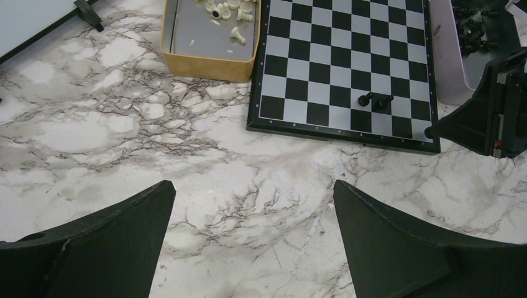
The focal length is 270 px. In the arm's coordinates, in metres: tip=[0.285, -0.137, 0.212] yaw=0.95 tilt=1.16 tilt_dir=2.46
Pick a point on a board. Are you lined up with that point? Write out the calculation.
Board: at (345, 49)
Where the gripper would land, going straight down: (235, 211)
Error right in the picture ≈ 0.155 m
Error up in the picture ≈ 0.236 m
Picture right, in the arm's axes = (cos(yaw), sin(yaw)) = (cos(0.95), sin(0.95)) = (0.582, 0.813)
Picture up, in the arm's axes = (-sin(yaw), cos(yaw)) = (-0.813, 0.582)
Move = error right × picture right + error up × picture up = 0.155 × (0.582, 0.813) + 0.236 × (-0.813, 0.582) = (-0.102, 0.263) m
Target = tip + move = (0.285, -0.137) + (-0.102, 0.263) = (0.183, 0.126) m
Length of the move = √((-0.102)² + 0.263²) = 0.282 m
Lined up (within 0.02 m)? 0.282 ≥ 0.02, so no
